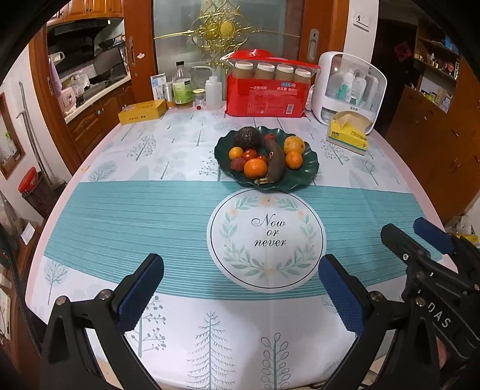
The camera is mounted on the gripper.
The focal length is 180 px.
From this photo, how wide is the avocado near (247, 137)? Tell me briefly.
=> About 2.5 inches, judging by the image.
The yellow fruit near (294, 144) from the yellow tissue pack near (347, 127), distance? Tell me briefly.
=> ~9.3 inches
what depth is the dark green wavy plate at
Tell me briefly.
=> The depth is 14.7 inches.
